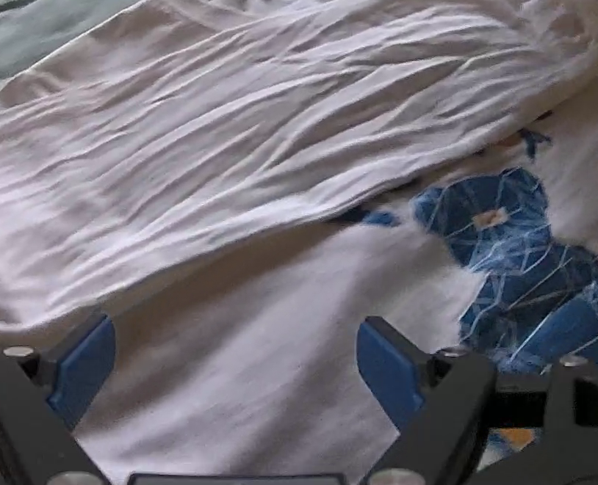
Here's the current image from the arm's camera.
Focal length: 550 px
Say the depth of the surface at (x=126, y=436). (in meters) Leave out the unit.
0.18
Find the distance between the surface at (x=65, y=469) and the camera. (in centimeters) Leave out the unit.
6
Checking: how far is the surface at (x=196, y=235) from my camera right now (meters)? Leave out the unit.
0.21
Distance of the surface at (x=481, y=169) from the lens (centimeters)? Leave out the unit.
24
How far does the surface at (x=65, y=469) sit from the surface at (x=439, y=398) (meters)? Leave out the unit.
0.06
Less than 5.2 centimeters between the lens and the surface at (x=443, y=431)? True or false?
False
